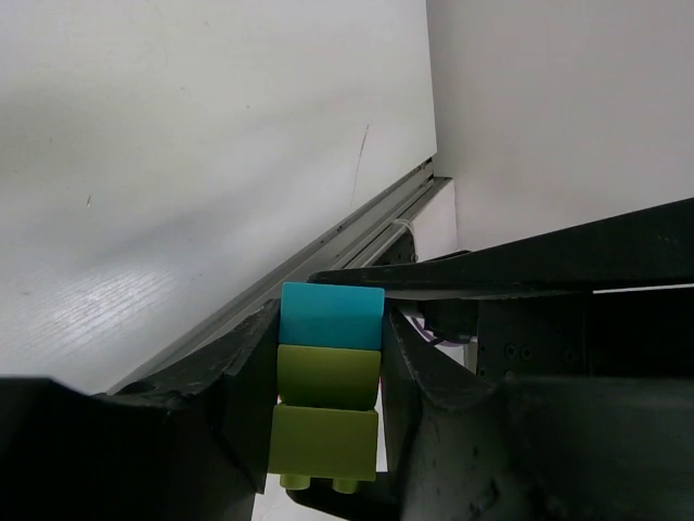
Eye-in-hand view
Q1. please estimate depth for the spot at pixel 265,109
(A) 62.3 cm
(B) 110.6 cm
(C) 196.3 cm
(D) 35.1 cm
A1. D

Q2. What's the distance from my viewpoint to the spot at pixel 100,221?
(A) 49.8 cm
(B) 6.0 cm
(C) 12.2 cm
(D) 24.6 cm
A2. D

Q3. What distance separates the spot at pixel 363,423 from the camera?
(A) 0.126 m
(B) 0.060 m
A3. A

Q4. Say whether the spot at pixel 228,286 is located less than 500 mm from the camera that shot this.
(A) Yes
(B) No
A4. A

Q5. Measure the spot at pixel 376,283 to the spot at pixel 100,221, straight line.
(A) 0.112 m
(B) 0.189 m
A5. B

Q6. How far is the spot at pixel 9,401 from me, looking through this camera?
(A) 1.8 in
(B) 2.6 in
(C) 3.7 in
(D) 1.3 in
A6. D

